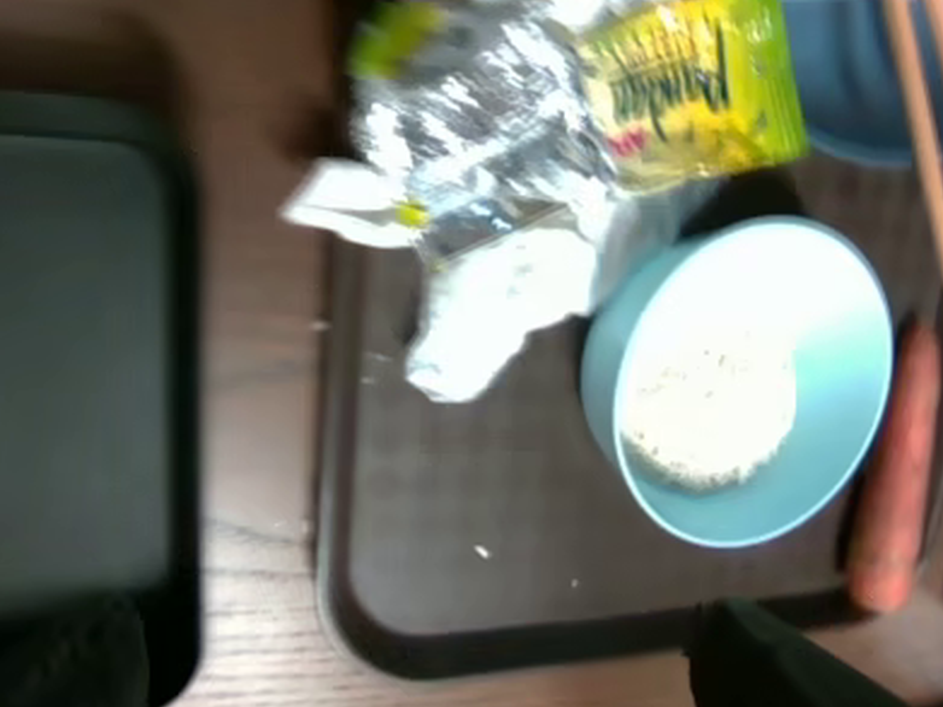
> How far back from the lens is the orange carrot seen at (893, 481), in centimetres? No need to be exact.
Looks like 35 centimetres.
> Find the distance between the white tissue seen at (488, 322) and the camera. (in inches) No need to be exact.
11 inches.
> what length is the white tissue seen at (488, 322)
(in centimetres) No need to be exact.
7 centimetres or so.
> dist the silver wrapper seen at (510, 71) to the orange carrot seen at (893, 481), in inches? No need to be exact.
About 10 inches, straight-line.
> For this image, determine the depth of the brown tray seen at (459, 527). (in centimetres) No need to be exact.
31 centimetres or so.
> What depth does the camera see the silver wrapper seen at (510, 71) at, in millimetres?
I'd say 232 millimetres.
